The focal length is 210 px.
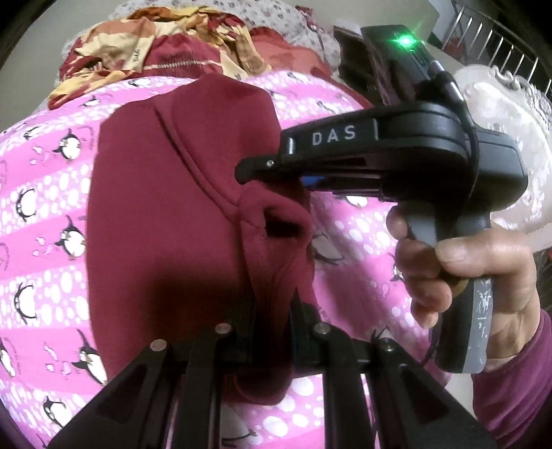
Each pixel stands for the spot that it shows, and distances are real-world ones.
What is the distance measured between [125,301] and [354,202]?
0.298 m

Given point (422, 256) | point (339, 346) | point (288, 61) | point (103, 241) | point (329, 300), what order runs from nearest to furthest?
1. point (339, 346)
2. point (422, 256)
3. point (103, 241)
4. point (329, 300)
5. point (288, 61)

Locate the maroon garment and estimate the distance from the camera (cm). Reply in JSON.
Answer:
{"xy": [165, 214], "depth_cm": 12.4}

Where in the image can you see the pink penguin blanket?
(41, 193)

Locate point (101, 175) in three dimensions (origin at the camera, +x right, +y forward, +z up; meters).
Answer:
(-0.138, 0.124, 0.045)

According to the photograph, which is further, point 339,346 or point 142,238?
point 142,238

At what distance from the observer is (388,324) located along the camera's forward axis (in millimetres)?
207

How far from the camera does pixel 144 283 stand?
0.363 feet

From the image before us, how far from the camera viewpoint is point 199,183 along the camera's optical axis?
13.7 cm

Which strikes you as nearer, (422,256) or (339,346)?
(339,346)

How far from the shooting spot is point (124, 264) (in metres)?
0.111

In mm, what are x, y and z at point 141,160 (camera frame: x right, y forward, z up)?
(-98, 130, 53)

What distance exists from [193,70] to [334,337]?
0.749 m

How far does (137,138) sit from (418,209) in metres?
0.199

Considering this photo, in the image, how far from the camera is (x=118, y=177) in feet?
0.406

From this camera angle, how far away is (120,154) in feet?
0.423

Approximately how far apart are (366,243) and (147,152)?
0.268m

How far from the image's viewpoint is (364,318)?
7.85 inches

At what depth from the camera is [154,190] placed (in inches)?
4.96
